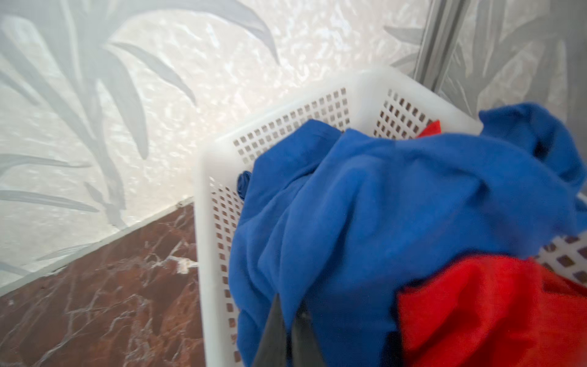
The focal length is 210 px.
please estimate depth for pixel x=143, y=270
~31.7 cm.
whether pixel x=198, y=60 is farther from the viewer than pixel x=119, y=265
Nope.
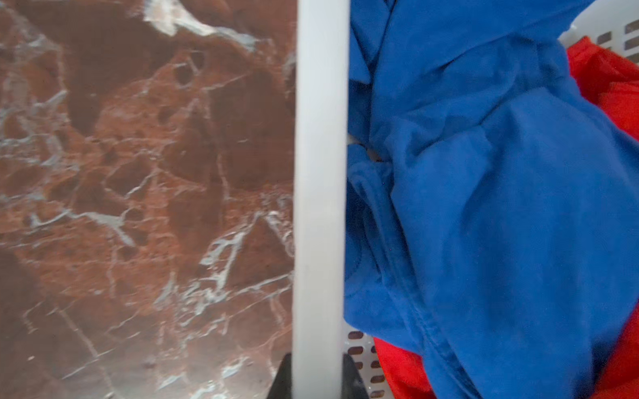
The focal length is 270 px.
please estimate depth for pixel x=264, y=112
~17.3 cm.
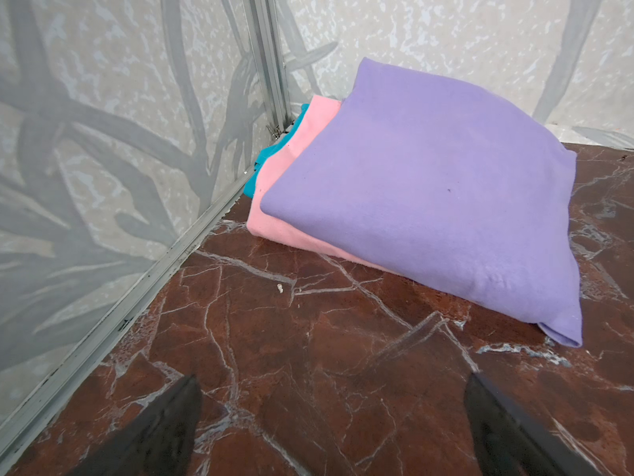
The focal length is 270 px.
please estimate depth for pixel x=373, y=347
~18.2 cm.
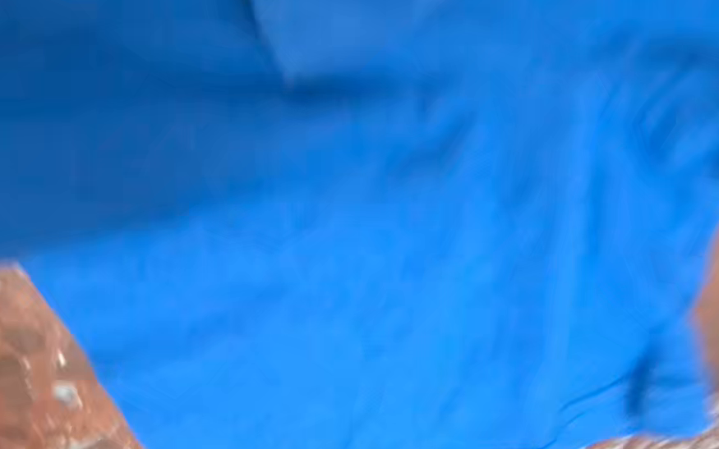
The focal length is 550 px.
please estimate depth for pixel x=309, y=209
~14.1 cm.
